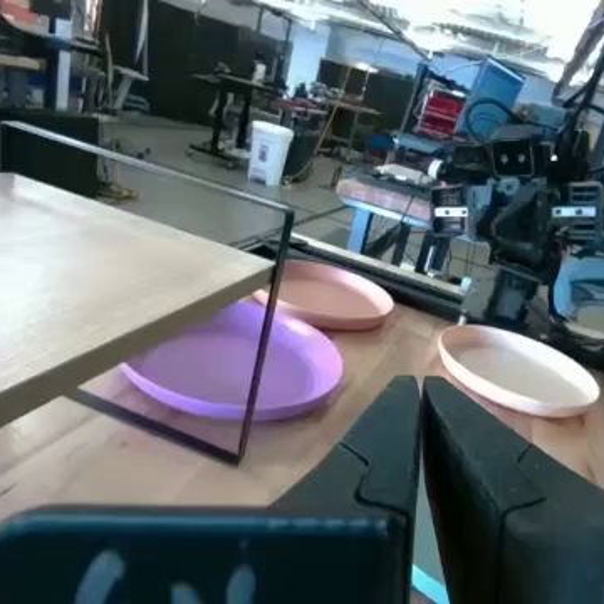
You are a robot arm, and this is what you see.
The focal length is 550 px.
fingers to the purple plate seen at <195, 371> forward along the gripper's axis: 32 centimeters.
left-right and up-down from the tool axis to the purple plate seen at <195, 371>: Left: 17 centimeters, then down: 16 centimeters.
